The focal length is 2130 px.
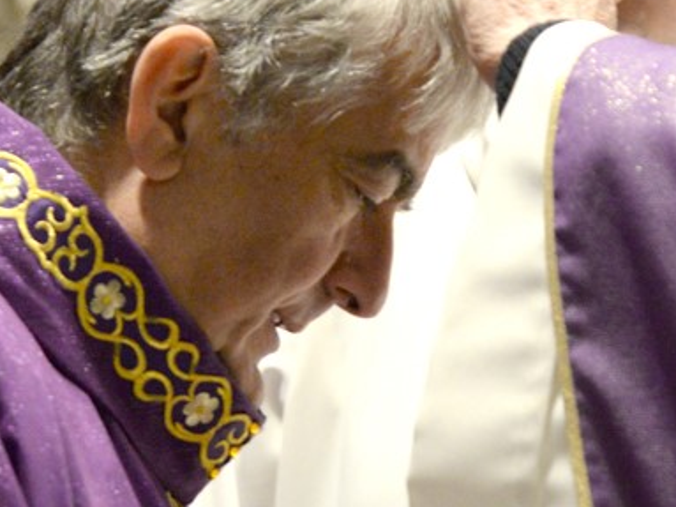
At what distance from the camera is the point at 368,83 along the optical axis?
195 cm

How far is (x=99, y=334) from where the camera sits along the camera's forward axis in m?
1.83

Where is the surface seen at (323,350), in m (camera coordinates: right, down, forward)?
(-0.02, 0.14, 3.02)

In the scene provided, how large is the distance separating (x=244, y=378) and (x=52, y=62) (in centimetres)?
35

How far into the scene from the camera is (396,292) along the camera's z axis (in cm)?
303

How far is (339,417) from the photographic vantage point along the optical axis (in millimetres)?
2936

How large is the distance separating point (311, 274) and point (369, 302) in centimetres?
13

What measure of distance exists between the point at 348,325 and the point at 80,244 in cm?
124

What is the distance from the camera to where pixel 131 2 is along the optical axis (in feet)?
6.18

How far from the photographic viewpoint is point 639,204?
1837mm

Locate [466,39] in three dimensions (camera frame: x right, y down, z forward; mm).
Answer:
(123, -205, 2034)

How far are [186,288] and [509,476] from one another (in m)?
0.34

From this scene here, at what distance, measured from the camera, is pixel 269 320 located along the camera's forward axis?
208 centimetres

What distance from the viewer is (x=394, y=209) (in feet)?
6.89

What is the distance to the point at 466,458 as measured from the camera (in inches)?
76.0

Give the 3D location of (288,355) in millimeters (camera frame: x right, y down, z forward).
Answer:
(-70, 146, 3048)

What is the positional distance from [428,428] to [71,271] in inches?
14.5

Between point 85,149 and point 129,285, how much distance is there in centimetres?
15
